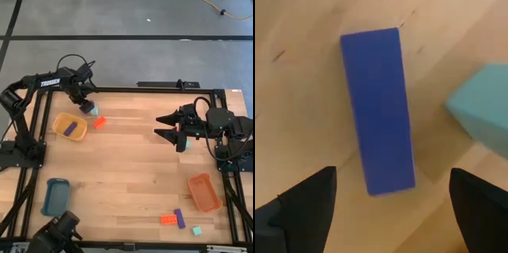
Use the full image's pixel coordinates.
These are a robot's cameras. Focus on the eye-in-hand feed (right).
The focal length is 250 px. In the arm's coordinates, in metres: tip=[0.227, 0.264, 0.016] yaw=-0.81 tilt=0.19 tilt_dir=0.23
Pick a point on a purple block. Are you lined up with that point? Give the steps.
Purple block: pixel (378, 110)
Going straight down, the gripper lands at: (387, 165)
Offset right in the image ≈ -0.005 m
Offset up in the image ≈ 0.028 m
Image right, in the arm's axes = (cos(yaw), sin(yaw)) = (cos(-0.81), sin(-0.81)) = (0.689, -0.724)
Image up, in the arm's axes = (-sin(yaw), cos(yaw)) = (0.724, 0.689)
Move = offset right * image right + offset up * image up = -0.005 * (0.689, -0.724) + 0.028 * (0.724, 0.689) = (0.017, 0.023) m
Goal = tip + move = (0.227, 0.264) + (0.017, 0.023) = (0.244, 0.287) m
Length of the move = sqrt(0.017^2 + 0.023^2) = 0.029 m
Lined up (within 0.02 m)? 0.029 >= 0.02, so no
